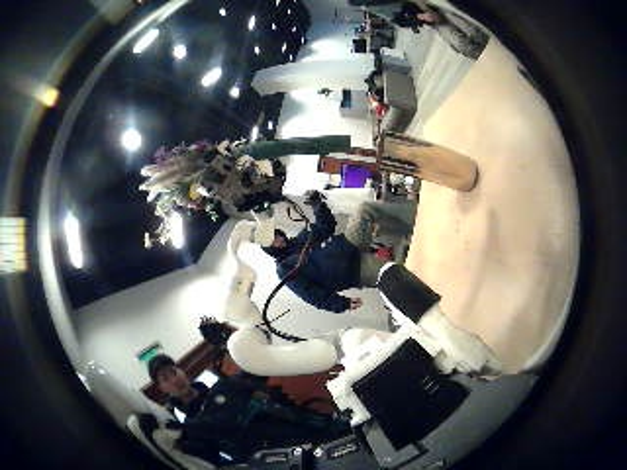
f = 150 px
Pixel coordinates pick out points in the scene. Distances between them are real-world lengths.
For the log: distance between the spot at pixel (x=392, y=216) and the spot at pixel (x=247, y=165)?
881mm
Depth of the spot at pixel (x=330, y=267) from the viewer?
946mm
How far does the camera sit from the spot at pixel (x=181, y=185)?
278mm
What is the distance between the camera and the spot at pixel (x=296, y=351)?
303mm
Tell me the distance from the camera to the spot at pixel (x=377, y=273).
925mm
